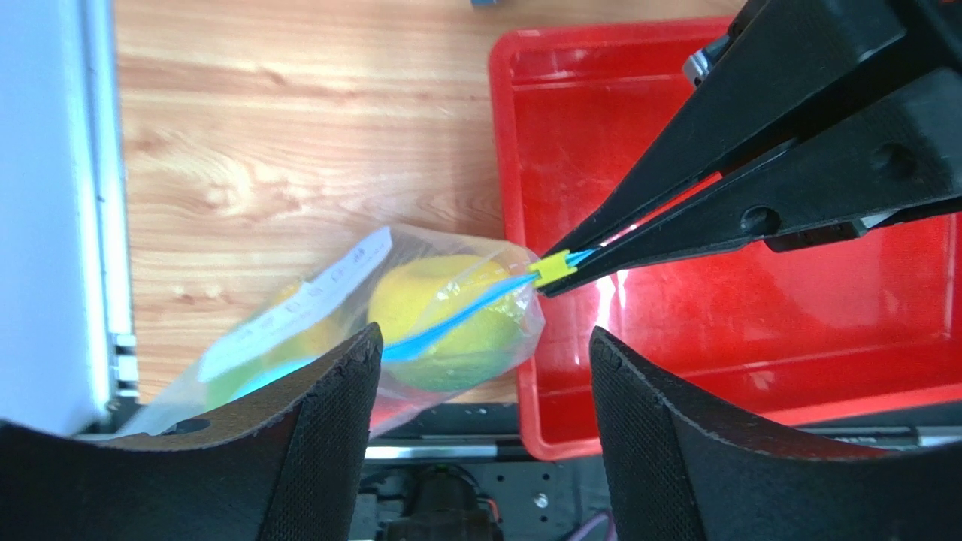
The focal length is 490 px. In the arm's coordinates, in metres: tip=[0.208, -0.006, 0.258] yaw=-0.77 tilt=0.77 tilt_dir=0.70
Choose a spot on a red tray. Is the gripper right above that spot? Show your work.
Red tray: pixel (791, 327)
Where the gripper would land: (476, 314)
Error right in the image ≈ 0.301 m
Error up in the image ≈ -0.055 m
Image right, in the arm's axes = (cos(yaw), sin(yaw)) = (cos(-0.77), sin(-0.77)) = (0.718, -0.696)
Image up, in the arm's axes = (-sin(yaw), cos(yaw)) = (0.696, 0.718)
Move = error right × image right + error up × image up = 0.301 × (0.718, -0.696) + (-0.055) × (0.696, 0.718) = (0.178, -0.249) m
Goal = tip + move = (0.208, -0.006) + (0.178, -0.249) = (0.386, -0.255) m
Length of the move = √(0.178² + (-0.249)²) = 0.306 m
Lined up (within 0.02 m)? 0.306 ≥ 0.02, so no
